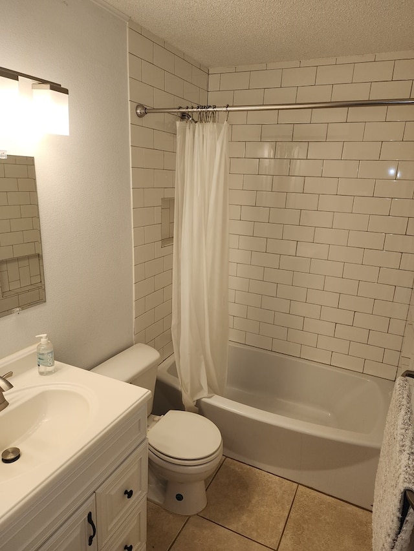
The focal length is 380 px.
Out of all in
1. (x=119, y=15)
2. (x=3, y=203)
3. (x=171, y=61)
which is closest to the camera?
(x=3, y=203)

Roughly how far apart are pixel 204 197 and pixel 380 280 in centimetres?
131

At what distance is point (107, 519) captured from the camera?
132 centimetres

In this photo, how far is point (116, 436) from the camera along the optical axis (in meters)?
1.30

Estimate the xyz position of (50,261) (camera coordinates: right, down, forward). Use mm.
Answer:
(-677, -59, 1627)

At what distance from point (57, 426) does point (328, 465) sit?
1516 millimetres

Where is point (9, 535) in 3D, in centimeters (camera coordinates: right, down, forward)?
(-49, 64, 93)

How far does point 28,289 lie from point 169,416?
1.05 metres

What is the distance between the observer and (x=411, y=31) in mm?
1895

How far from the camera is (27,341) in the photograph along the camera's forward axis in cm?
158

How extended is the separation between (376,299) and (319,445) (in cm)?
103

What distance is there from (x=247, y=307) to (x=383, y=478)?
6.23 feet

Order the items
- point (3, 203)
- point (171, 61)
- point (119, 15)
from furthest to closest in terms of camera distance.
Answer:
point (171, 61), point (119, 15), point (3, 203)

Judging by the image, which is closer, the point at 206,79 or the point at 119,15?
the point at 119,15

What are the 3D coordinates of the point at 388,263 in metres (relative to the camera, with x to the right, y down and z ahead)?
(1.18, -0.08, 2.45)

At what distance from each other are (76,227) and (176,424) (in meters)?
1.15

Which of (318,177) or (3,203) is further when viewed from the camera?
(318,177)

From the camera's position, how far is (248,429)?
2.24 m

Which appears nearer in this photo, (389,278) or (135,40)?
(135,40)

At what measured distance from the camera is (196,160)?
6.67ft

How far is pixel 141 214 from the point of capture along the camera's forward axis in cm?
219

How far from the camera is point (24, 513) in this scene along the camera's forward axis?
96 cm

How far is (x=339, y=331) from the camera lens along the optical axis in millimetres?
2684
